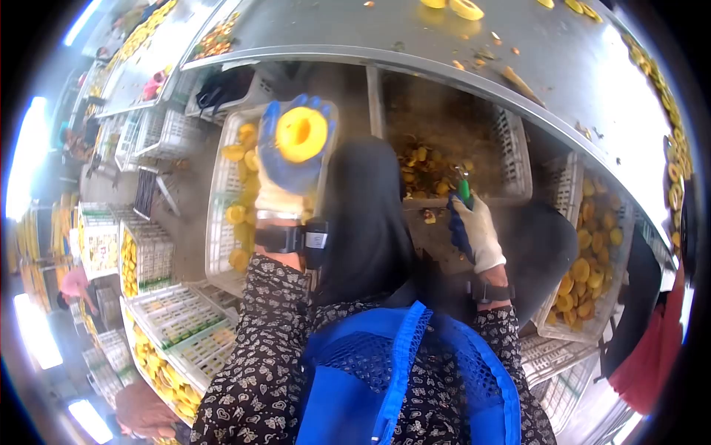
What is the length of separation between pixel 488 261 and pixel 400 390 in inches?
9.16

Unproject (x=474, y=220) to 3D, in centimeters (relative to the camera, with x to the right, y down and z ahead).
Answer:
(18.0, -1.4, 30.6)

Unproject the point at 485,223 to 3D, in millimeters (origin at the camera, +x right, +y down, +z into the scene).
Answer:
(198, -10, 298)

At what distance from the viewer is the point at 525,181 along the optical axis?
0.383 meters

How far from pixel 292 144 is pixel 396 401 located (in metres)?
0.295

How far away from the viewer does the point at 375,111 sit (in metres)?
0.453

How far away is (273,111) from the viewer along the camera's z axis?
0.847 feet

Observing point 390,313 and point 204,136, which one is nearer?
point 390,313

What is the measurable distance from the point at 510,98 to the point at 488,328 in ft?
1.113

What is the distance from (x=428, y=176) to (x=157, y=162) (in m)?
1.560

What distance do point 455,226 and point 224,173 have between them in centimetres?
62.3

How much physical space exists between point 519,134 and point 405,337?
49.6 centimetres

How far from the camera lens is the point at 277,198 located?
275mm

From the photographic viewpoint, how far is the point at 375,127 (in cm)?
45.3

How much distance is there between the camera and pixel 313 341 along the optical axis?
0.941 feet

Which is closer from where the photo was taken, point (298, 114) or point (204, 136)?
point (298, 114)

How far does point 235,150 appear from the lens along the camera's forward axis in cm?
58.8

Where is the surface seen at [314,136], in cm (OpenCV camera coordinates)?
(-4.9, -12.1, 27.2)

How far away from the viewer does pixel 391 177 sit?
326 millimetres

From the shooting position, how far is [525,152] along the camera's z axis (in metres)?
0.377
